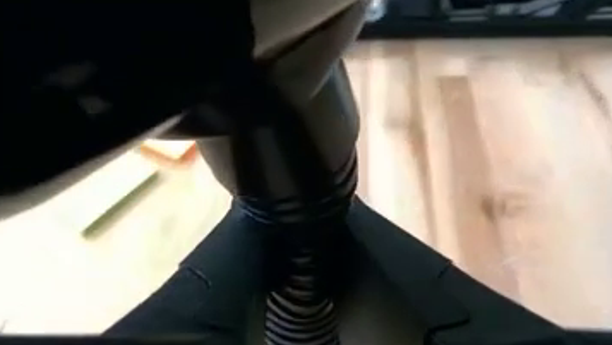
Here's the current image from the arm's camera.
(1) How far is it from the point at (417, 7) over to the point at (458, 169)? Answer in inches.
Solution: around 7.8 inches
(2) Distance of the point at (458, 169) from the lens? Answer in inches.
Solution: around 16.6 inches
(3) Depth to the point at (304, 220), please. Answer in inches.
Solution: around 3.5 inches
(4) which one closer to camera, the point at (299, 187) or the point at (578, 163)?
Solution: the point at (299, 187)
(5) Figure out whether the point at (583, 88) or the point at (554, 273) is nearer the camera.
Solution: the point at (554, 273)
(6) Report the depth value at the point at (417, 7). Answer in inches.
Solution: around 21.3 inches
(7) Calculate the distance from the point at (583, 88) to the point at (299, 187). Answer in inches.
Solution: around 18.2 inches
